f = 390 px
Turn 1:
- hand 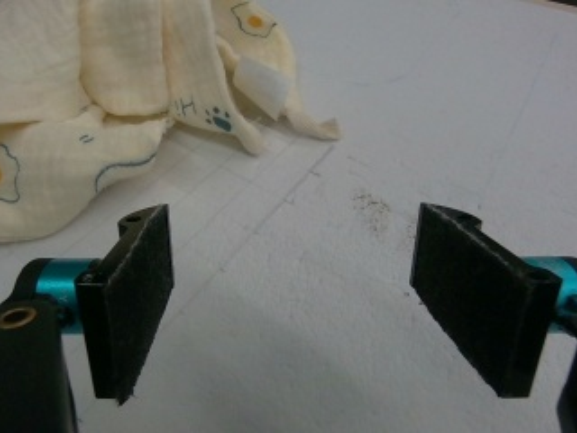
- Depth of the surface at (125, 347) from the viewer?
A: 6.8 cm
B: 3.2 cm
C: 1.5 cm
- A: 6.8 cm
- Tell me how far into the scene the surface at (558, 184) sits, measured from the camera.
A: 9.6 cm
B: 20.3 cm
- B: 20.3 cm
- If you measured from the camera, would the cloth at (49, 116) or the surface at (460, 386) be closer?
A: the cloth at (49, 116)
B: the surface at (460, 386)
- B: the surface at (460, 386)
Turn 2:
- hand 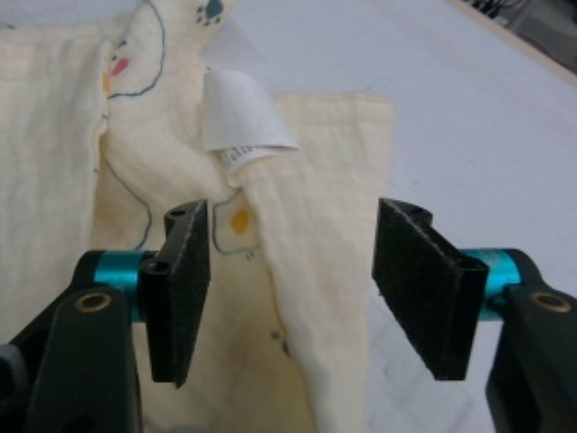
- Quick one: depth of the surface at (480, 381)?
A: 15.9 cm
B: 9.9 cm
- A: 15.9 cm
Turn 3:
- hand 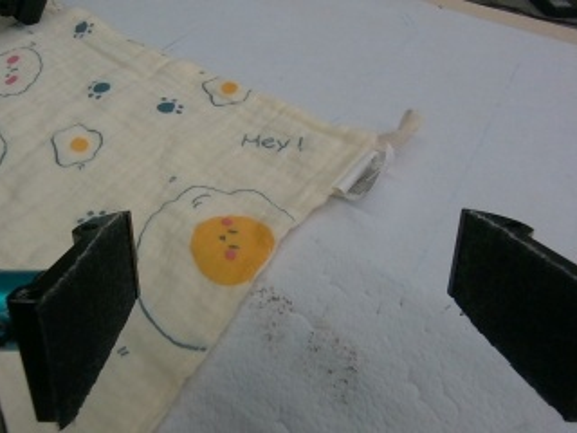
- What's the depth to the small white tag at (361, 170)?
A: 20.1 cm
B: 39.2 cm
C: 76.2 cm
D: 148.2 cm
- A: 20.1 cm
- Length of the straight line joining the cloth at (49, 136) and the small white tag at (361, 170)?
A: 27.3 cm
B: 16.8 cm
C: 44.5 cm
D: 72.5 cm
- B: 16.8 cm
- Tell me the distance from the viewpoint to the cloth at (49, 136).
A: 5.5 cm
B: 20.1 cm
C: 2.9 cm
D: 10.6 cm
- B: 20.1 cm
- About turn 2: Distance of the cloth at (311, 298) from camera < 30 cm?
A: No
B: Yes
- B: Yes
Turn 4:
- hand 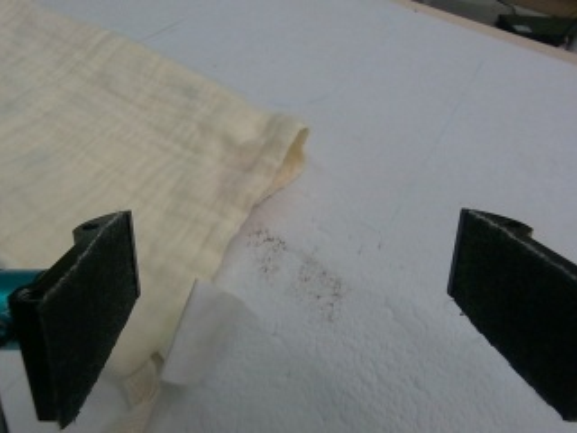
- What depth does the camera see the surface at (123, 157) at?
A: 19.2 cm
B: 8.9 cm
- A: 19.2 cm
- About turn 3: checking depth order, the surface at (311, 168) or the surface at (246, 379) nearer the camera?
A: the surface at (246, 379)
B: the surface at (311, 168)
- A: the surface at (246, 379)
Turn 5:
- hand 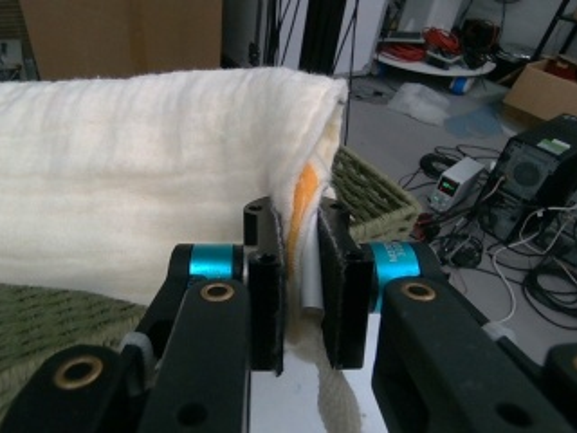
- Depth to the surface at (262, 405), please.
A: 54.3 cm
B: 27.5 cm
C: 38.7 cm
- B: 27.5 cm
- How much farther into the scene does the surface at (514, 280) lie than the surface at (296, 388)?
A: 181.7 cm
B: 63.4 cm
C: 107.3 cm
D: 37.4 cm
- C: 107.3 cm
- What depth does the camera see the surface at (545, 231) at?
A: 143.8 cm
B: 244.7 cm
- A: 143.8 cm
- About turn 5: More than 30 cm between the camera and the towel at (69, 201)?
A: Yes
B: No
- B: No
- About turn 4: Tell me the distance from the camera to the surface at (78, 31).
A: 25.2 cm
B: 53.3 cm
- A: 25.2 cm
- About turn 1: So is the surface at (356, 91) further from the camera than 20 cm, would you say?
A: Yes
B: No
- A: Yes
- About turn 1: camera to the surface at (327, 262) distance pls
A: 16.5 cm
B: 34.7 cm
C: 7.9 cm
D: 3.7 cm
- A: 16.5 cm
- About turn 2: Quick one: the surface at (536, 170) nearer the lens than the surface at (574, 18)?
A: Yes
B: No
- A: Yes
